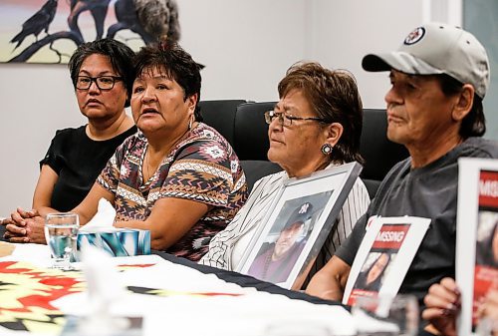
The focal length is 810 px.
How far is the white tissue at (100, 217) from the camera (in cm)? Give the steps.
Edge pixels: (80, 227), (113, 227)
Physical size ≈ 8.6 cm
Apparent size = 113 - 80 = 33 px
Depth = focal length · physical size / apparent size = 810 · 8.6 / 33 = 211.1 cm
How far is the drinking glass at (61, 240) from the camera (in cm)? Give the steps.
Edge pixels: (62, 213), (58, 268)
Physical size ≈ 13.0 cm
Apparent size = √((62 - 58)² + (268 - 213)²) = 55 px
Depth = focal length · physical size / apparent size = 810 · 13.0 / 55 = 191.5 cm
